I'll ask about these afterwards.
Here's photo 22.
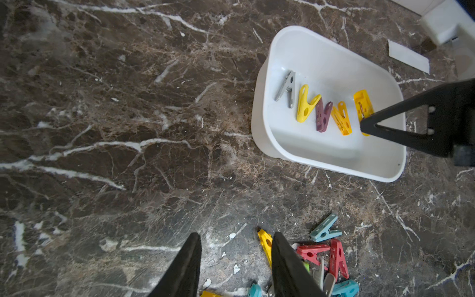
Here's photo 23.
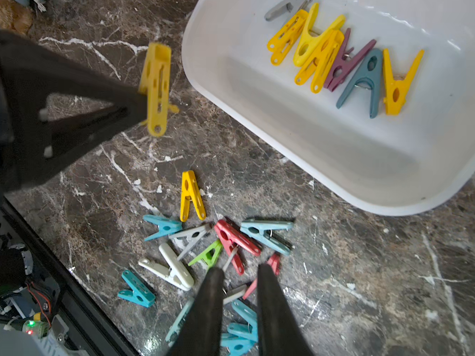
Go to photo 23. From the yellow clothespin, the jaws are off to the right as seen in the photo.
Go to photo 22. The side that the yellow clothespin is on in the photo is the right.
